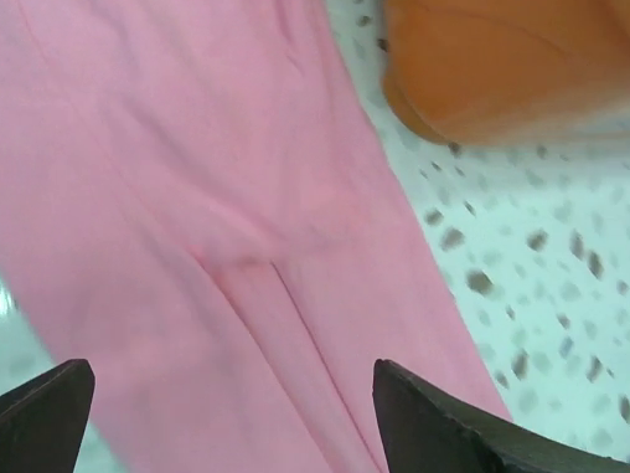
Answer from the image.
[request] Please say if the pinched pink cloth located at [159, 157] is on the left or right of the tool.
[reply] left
[request] Along the gripper's forward direction, how far do the fingertips have left to the pinched pink cloth in metres?
[reply] 0.158
